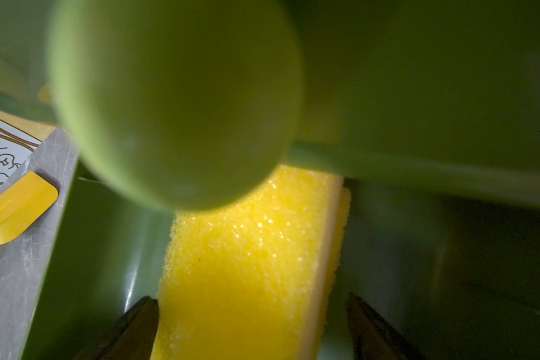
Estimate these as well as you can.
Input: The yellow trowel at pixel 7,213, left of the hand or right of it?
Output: left
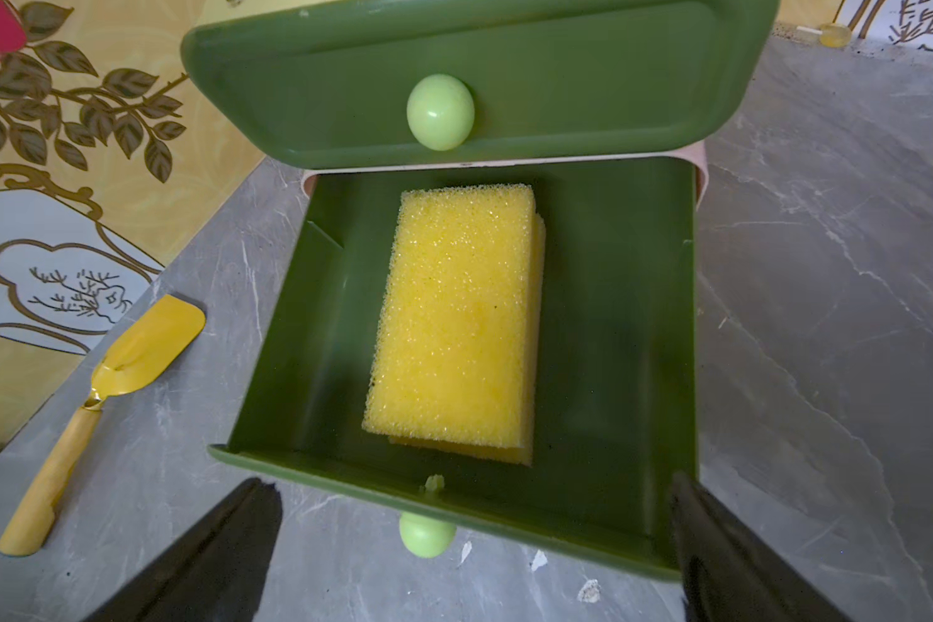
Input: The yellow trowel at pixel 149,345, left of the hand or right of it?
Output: left
